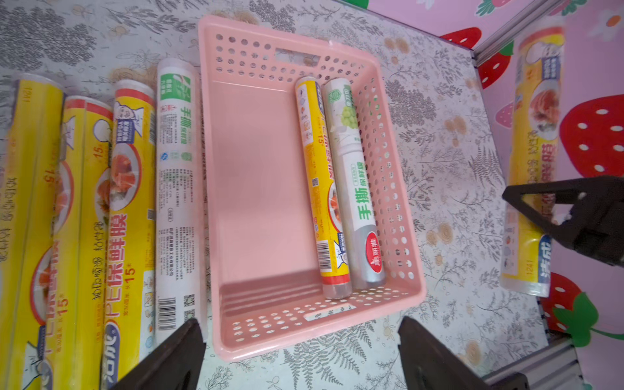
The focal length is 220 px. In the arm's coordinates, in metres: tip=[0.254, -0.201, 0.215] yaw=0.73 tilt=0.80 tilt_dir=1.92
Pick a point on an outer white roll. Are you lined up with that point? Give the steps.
Outer white roll: pixel (180, 262)
Spot straight below the gripper: (248, 284)
Gap right in the picture ≈ -0.074 m
Gap up in the picture ≈ 0.026 m
Picture right, in the arm's axes = (cos(yaw), sin(yaw)) = (cos(0.73), sin(0.73)) = (0.745, 0.667)
Picture up, in the arm's axes = (-sin(yaw), cos(yaw)) = (-0.667, 0.745)
Move = gap right * picture right + gap up * picture up = -0.074 * (0.745, 0.667) + 0.026 * (-0.667, 0.745) = (-0.072, -0.030) m
New position = tip + move = (0.254, -0.201) + (-0.072, -0.030) = (0.182, -0.231) m
Distance to move = sqrt((-0.072)^2 + (-0.030)^2) = 0.078 m
Lined up (within 0.02 m)? 0.078 >= 0.02, so no
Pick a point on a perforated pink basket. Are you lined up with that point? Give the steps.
Perforated pink basket: pixel (271, 309)
Spot straight below the gripper: (248, 284)
Gap right in the picture ≈ 0.030 m
Gap up in the picture ≈ -0.029 m
Picture right, in the arm's axes = (cos(yaw), sin(yaw)) = (cos(0.73), sin(0.73)) = (0.745, 0.667)
Picture up, in the arm's axes = (-sin(yaw), cos(yaw)) = (-0.667, 0.745)
Move = gap right * picture right + gap up * picture up = 0.030 * (0.745, 0.667) + (-0.029) * (-0.667, 0.745) = (0.042, -0.002) m
New position = tip + move = (0.254, -0.201) + (0.042, -0.002) = (0.296, -0.203) m
Distance to move = sqrt(0.042^2 + (-0.002)^2) = 0.042 m
Lined up (within 0.02 m)? 0.042 >= 0.02, so no
